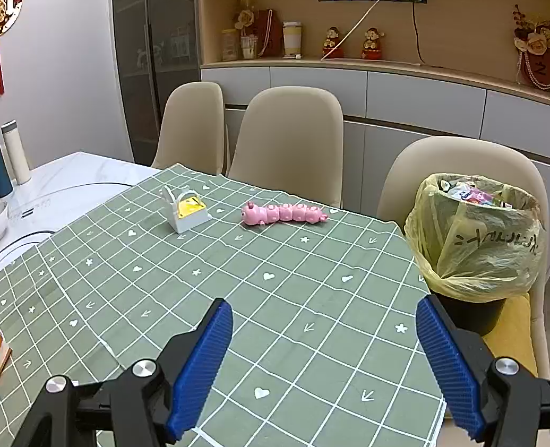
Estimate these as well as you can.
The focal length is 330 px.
the spot at (522, 407) depth from viewpoint: 1.9 inches
farther from camera (the spot at (251, 90) vs the spot at (267, 216)): The spot at (251, 90)
estimated depth of the spot at (90, 368): 12.7 inches
camera range to the spot at (506, 47): 34.3 inches
depth of the spot at (363, 109): 42.9 inches
the spot at (198, 45) depth (from camera): 54.0 inches
est. distance the spot at (90, 368) to the spot at (251, 90): 49.2 inches
